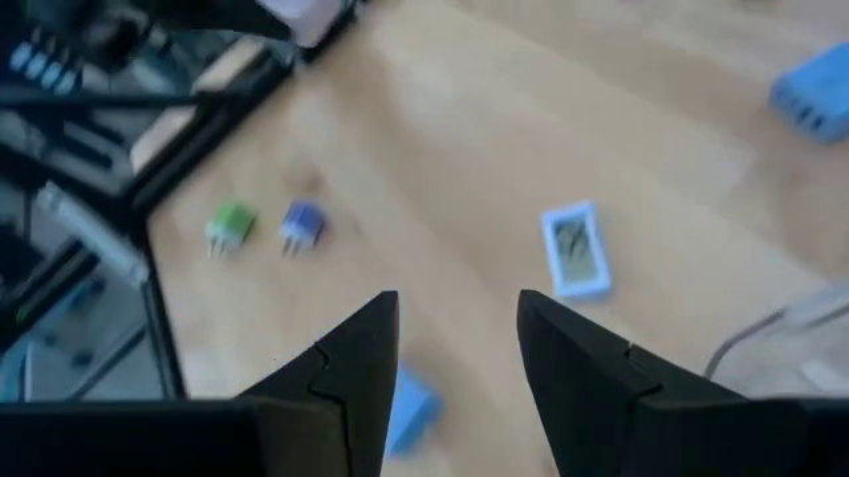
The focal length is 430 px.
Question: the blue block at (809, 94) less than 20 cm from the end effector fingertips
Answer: No

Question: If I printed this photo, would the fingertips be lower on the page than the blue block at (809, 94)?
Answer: Yes

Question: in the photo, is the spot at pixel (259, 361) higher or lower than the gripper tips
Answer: Lower

